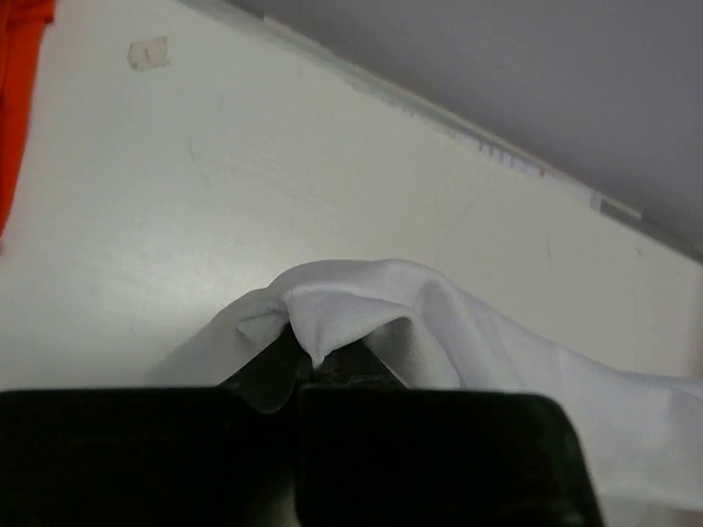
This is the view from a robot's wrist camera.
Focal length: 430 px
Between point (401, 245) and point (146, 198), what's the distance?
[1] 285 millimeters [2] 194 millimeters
2
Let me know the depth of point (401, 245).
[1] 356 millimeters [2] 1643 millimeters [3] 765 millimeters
1
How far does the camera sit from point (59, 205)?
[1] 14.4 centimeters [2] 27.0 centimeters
2
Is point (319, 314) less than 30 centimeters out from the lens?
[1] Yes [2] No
1
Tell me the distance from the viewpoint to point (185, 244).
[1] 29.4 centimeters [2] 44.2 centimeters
1
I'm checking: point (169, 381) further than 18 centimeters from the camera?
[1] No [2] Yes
2
